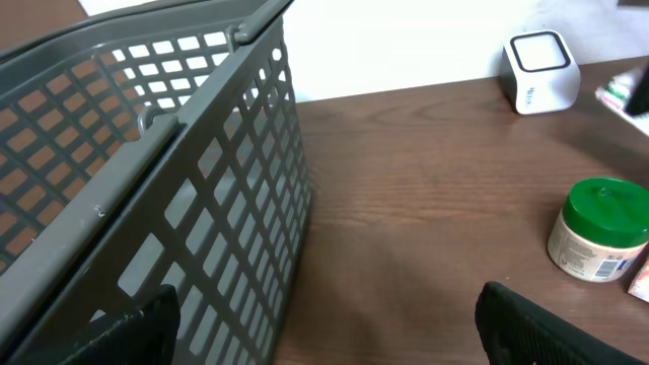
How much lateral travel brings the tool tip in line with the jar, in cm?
23.9 right
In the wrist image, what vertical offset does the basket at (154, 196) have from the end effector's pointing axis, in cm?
1.0 up
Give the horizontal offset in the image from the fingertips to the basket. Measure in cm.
6.8 left
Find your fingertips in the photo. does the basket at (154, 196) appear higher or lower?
higher
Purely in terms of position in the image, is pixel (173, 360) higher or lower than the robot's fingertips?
lower
